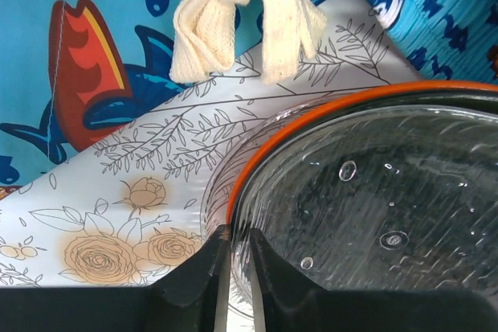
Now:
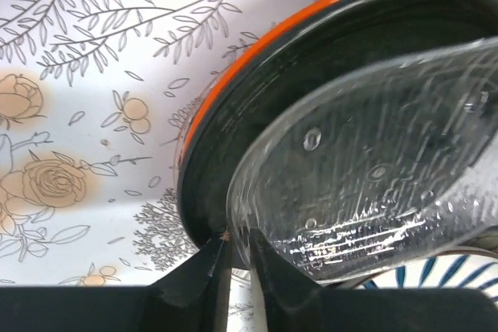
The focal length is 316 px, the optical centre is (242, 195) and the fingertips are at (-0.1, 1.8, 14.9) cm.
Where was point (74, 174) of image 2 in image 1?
[186, 242]
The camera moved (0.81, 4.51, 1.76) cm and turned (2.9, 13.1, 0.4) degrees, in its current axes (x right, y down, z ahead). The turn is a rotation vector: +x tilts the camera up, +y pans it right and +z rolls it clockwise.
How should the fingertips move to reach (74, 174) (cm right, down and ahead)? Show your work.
Same point in image 1: (186, 242)
Lens distortion: small
Corrected for the turn = (186, 242) rotated by (-2.9, -13.1, -0.4) degrees = (106, 263)
Shift in y = 263 − 174 = 89 px
Pixels from centre = 263 − 195 = 68 px
Depth = (focal length × move down − pixels from centre × move ahead) ÷ shift = (316 × 4.51 − 68 × 1.76) ÷ 89 = (1425.16 − 119.68) ÷ 89 = 1305.48 ÷ 89 = 14.7 cm
Right of the camera = (x − centre x) × depth ÷ focal length = (74 − 242) × 14.7 ÷ 316 = -7.8 cm
Down from the camera = (y − centre y) × depth ÷ focal length = (174 − 195) × 14.7 ÷ 316 = -1.0 cm
From the fingertips = (right, down, depth) − fingertips = (-7.8, -1.0, 14.7) − (-0.1, 1.8, 14.9) = (-7.7, -2.8, -0.2) cm
Between the fingers? no
